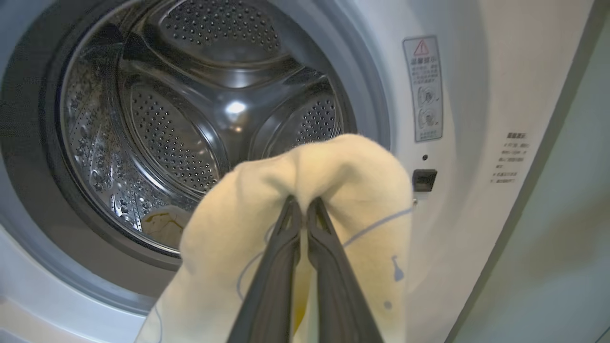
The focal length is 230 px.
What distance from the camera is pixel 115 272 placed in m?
0.231

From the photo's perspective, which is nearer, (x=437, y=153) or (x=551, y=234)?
(x=437, y=153)

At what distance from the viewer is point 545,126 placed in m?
0.182

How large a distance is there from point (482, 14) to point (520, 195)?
0.551 feet

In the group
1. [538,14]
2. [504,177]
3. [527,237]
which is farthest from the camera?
[527,237]

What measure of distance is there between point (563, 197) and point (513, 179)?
0.266 ft

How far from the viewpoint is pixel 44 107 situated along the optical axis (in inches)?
7.33

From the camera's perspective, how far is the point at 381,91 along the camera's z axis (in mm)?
173

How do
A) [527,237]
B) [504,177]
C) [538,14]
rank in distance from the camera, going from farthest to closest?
[527,237] → [504,177] → [538,14]

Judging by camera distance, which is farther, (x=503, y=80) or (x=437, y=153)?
(x=437, y=153)

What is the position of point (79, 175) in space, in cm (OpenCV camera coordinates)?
(-23.9, 0.9, 24.0)

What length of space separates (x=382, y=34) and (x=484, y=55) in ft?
0.236

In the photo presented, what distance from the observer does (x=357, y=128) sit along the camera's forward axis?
185 millimetres

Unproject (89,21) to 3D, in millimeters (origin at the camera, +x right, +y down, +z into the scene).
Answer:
(-163, -112, 167)

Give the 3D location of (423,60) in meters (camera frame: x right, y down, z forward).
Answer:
(0.087, -0.077, 0.167)

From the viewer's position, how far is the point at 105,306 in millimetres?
230

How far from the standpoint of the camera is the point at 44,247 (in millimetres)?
192

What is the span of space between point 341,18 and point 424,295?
0.913 feet

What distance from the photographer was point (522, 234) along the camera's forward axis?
0.765 ft

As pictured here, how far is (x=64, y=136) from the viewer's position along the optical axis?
21.8 centimetres

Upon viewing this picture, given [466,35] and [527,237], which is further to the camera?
[527,237]

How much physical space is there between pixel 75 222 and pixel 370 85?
30.1 cm

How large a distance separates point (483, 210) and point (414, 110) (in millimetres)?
118
